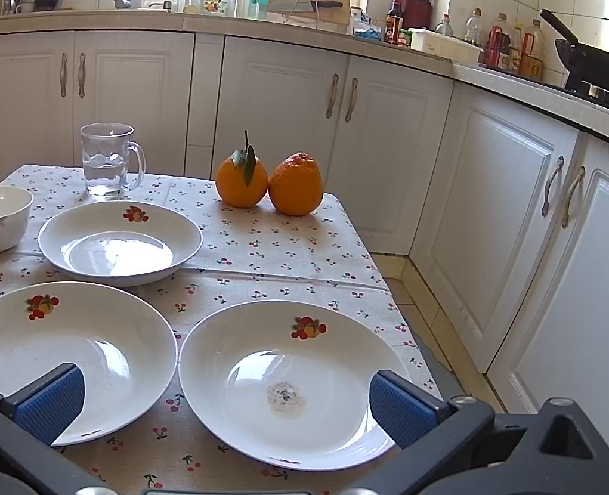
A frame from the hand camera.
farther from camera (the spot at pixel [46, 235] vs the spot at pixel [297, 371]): The spot at pixel [46, 235]
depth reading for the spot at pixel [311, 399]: 13.3 inches
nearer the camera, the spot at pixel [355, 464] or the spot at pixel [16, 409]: The spot at pixel [16, 409]
